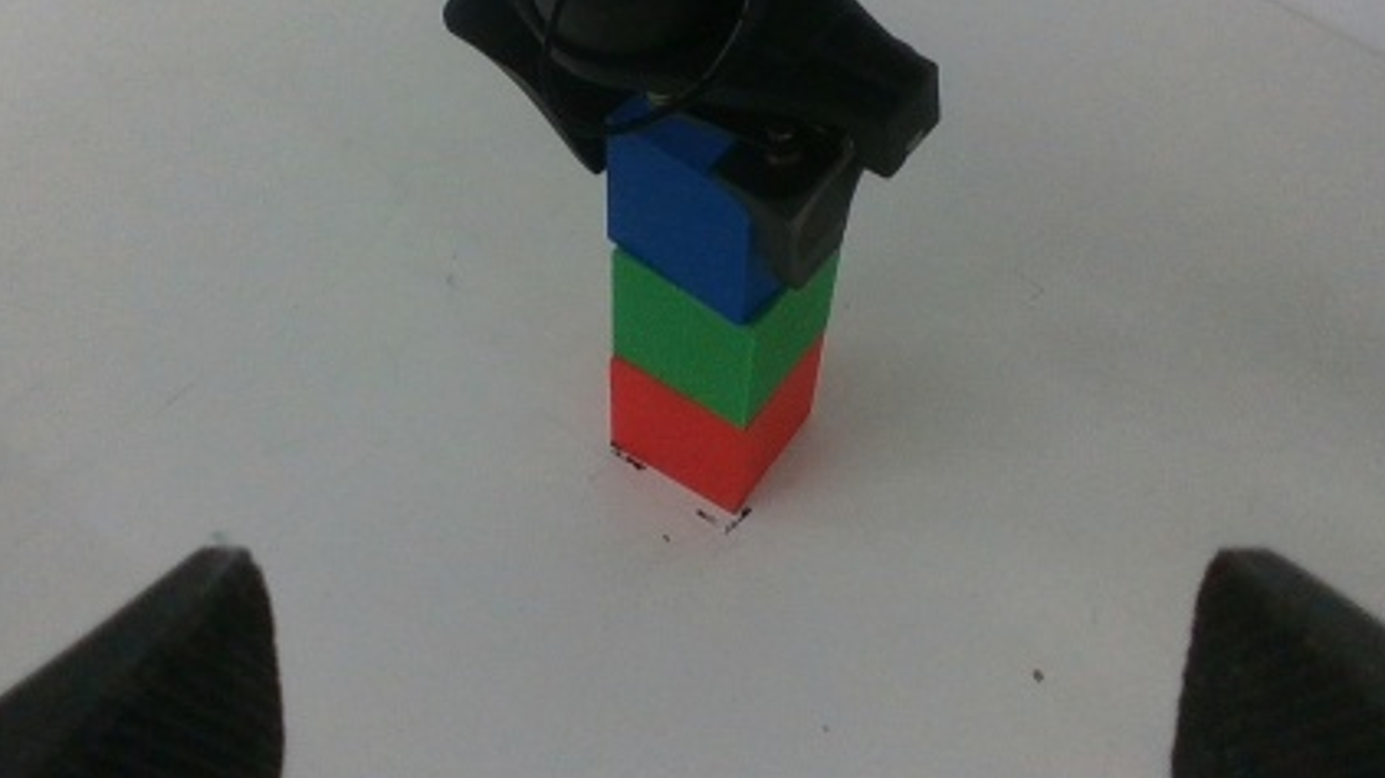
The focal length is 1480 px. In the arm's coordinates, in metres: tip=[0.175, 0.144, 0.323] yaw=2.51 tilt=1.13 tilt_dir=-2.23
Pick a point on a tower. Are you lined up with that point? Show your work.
Tower: at (717, 320)
Spot straight below the gripper: below the image
Error right in the image: about 0.020 m
Error up in the image: about 0.223 m
Image right, in the arm's axes = (cos(yaw), sin(yaw)) = (cos(2.51), sin(2.51)) = (-0.807, 0.590)
Image up, in the arm's axes = (-sin(yaw), cos(yaw)) = (-0.590, -0.807)
Move = error right * image right + error up * image up = 0.020 * (-0.807, 0.590) + 0.223 * (-0.590, -0.807) = (-0.148, -0.168) m
Goal = tip + move = (0.175, 0.144) + (-0.148, -0.168) = (0.027, -0.024) m
Distance to move = sqrt((-0.148)^2 + (-0.168)^2) = 0.224 m
Lined up (within 0.02 m)? 0.224 >= 0.02, so no
